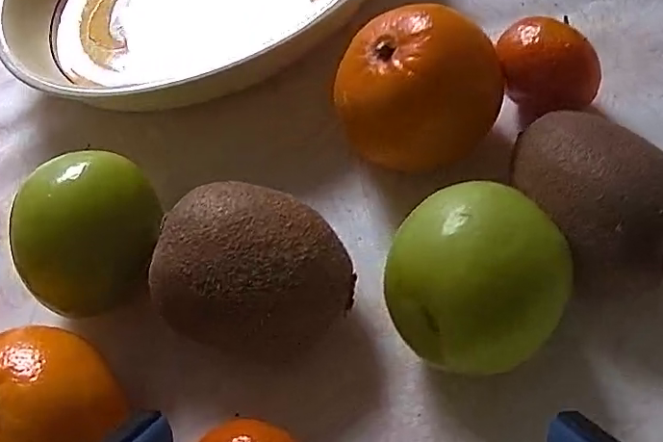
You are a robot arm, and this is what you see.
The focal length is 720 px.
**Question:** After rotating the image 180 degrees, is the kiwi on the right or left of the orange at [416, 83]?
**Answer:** right

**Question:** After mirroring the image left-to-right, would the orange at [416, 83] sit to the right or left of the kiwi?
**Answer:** left

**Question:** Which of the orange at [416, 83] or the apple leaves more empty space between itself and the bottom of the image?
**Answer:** the orange

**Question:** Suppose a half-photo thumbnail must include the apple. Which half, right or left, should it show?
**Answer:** left

